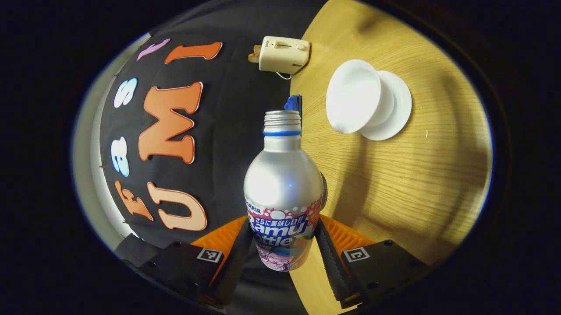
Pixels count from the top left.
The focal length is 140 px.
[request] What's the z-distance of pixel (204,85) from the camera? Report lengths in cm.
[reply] I'd estimate 42.7 cm.
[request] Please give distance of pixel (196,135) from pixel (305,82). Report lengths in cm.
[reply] They're about 42.2 cm apart.
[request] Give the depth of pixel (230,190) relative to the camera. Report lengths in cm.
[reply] That's 49.2 cm.
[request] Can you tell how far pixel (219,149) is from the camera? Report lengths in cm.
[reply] 46.9 cm or so.
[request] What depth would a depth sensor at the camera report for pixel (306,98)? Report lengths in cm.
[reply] Maybe 34.7 cm.
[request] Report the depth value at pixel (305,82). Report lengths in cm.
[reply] 34.6 cm.
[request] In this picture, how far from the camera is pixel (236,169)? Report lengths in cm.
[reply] It's about 49.4 cm away.
